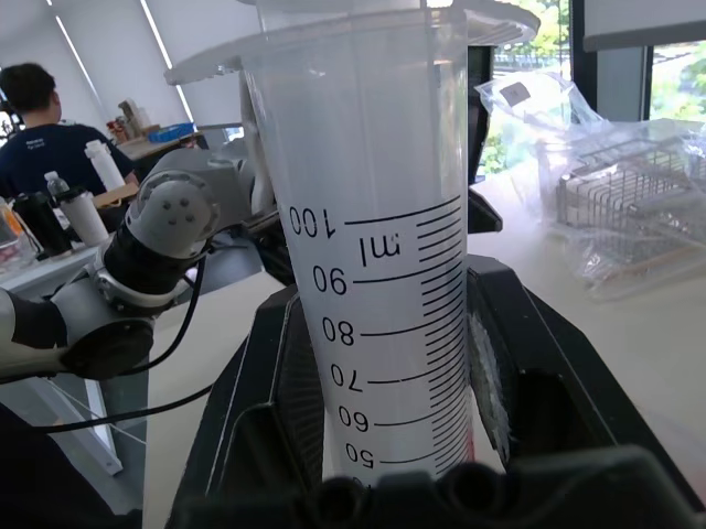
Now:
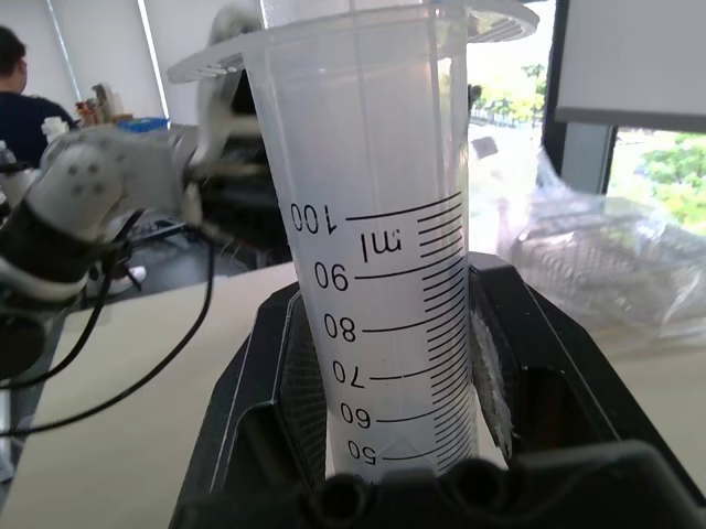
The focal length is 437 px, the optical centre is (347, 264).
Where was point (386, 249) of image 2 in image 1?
moved
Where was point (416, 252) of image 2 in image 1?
moved
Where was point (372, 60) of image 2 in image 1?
moved
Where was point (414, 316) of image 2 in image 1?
moved
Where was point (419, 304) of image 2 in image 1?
moved
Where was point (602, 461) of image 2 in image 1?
on the gripper
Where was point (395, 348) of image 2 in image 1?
moved
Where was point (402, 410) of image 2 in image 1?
moved
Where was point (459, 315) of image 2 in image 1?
on the gripper
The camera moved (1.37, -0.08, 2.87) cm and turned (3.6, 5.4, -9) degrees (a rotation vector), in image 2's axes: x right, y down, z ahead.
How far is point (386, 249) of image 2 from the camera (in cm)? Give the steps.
Match in image 1: it moved, so can't triangulate
Depth by eye ≈ 6.8 cm
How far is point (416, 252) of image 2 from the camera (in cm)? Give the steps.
Match in image 1: it moved, so can't triangulate
Depth by eye ≈ 6.9 cm
